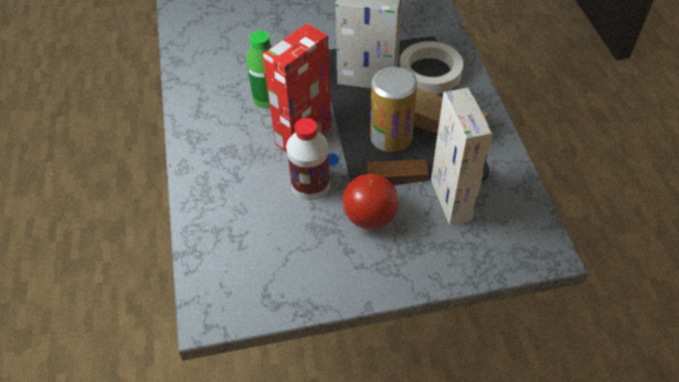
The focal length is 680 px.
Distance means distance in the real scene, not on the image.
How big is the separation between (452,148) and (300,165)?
0.210 m

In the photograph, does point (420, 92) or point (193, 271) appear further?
point (420, 92)

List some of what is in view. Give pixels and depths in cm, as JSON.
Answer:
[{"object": "box", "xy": [298, 82], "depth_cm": 95.4}]

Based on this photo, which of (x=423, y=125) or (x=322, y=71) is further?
(x=423, y=125)

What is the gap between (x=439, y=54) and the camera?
1178 millimetres

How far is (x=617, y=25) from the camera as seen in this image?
226.4cm

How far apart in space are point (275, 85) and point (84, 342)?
41.93 inches

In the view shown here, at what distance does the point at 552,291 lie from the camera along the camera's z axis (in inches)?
69.45

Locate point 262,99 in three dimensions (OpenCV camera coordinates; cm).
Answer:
(-12.5, -15.0, 110.4)

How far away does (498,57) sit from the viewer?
233.0cm

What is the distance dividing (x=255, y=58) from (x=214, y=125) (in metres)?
0.133

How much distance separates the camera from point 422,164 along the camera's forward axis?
101.7 centimetres

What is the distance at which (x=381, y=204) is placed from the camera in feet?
3.002

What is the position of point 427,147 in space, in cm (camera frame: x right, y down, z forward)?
(13.8, -6.8, 106.1)

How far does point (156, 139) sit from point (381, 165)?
1282 millimetres

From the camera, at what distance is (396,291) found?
0.904 metres

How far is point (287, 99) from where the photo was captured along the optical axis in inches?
37.55
